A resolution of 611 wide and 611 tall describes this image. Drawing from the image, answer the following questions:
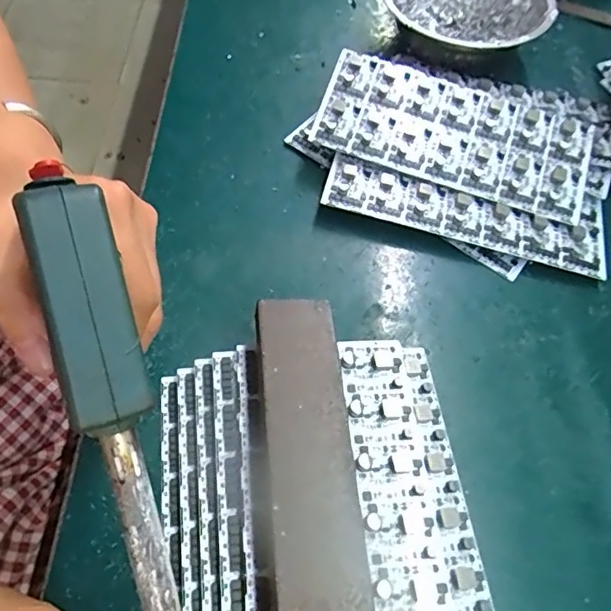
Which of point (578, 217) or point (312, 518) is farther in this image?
point (578, 217)

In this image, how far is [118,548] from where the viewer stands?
0.230m

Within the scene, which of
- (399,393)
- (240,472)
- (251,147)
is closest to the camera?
(240,472)

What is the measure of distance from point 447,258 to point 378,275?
47 mm

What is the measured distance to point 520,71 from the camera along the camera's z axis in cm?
42.6

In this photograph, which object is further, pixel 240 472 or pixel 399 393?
pixel 399 393

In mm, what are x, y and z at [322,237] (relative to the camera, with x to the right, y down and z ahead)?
(10, -42, 336)

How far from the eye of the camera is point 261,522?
0.695 ft

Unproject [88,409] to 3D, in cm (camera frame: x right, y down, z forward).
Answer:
(-6.9, 3.3, 16.4)

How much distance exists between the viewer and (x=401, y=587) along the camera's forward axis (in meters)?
0.208

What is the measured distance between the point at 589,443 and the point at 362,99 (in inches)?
9.77

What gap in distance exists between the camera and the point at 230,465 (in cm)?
22.9

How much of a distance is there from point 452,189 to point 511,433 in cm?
15.4

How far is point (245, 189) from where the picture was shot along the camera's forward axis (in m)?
0.349

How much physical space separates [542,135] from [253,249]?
0.204 meters

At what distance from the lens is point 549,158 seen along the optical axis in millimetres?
353

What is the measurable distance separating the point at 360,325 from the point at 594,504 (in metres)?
0.144

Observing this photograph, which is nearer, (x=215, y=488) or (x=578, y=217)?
(x=215, y=488)

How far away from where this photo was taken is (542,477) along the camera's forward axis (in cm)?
27.0

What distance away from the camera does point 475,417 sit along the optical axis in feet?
0.939

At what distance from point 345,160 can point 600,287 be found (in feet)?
0.571

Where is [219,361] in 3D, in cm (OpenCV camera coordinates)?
(-4.3, 2.7, 25.8)

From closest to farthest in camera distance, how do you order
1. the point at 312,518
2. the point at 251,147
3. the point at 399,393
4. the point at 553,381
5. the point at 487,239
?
the point at 312,518 → the point at 399,393 → the point at 553,381 → the point at 487,239 → the point at 251,147
